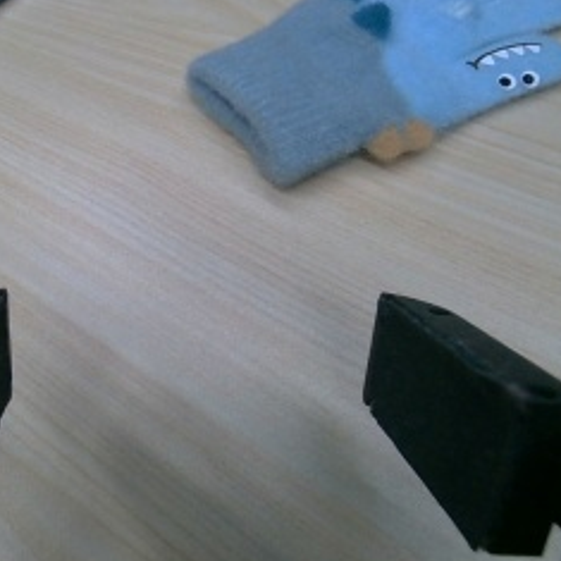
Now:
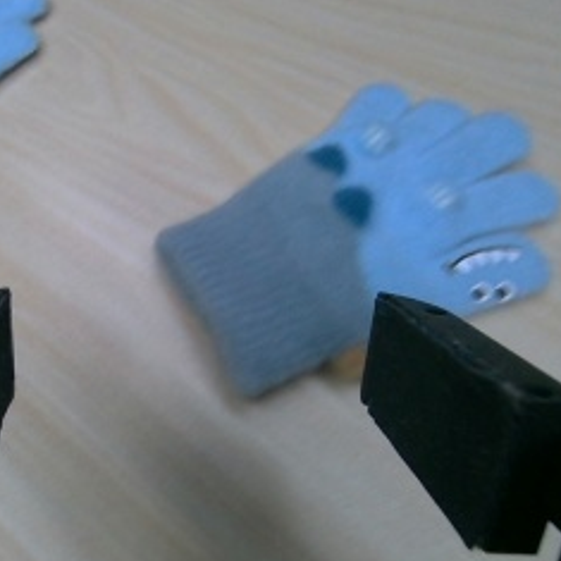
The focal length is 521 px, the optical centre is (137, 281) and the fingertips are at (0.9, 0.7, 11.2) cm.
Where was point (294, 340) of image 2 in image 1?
[330, 122]
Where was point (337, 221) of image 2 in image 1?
[358, 35]
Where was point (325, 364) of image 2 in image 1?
[362, 147]
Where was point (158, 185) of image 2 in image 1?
[184, 43]
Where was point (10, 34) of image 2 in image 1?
out of view
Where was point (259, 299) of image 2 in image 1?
[291, 93]
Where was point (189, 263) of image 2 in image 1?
[222, 73]
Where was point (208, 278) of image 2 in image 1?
[240, 80]
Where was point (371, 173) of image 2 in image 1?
out of view
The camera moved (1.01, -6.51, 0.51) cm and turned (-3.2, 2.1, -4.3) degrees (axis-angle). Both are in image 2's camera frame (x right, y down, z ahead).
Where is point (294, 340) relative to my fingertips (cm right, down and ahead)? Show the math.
In image 1: (330, 122)
Lens distortion: small
Without the rotation = (330, 122) rotated by (3.2, -2.1, 4.3) degrees = (324, 106)
Shift in y = 106 − 340 = -234 px
Pixels from centre = 106 − 281 = -175 px
Depth = (focal length × move down − pixels from centre × move ahead) / shift = (521 × (-6.51) − (-175) × 0.51) / (-234) = (-3391.71 − (-89.25)) / (-234) = -3302.46 / (-234) = 14.1 cm
Right of the camera = (x − centre x) × depth / focal length = (294 − 137) × 14.1 / 521 = 4.2 cm
Down from the camera = (y − centre y) × depth / focal length = (340 − 281) × 14.1 / 521 = 1.6 cm
Offset = (right, down, depth) − fingertips = (4.2, 1.6, 14.1) − (0.9, 0.7, 11.2) = (3.3, 0.9, 2.9) cm
Would closing now pinch that exact spot? no
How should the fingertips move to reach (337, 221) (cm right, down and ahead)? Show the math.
In image 1: (358, 35)
Lens distortion: small
Without the rotation = (358, 35) rotated by (3.2, -2.1, 4.3) degrees = (361, 20)
Shift in y = 20 − 221 = -201 px
Pixels from centre = 20 − 281 = -261 px
Depth = (focal length × move down − pixels from centre × move ahead) / shift = (521 × (-6.51) − (-261) × 0.51) / (-201) = (-3391.71 − (-133.11)) / (-201) = -3258.6 / (-201) = 16.2 cm
Right of the camera = (x − centre x) × depth / focal length = (337 − 137) × 16.2 / 521 = 6.2 cm
Down from the camera = (y − centre y) × depth / focal length = (221 − 281) × 16.2 / 521 = -1.9 cm
Offset = (right, down, depth) − fingertips = (6.2, -1.9, 16.2) − (0.9, 0.7, 11.2) = (5.3, -2.6, 5.0) cm
Would closing now pinch that exact spot? no
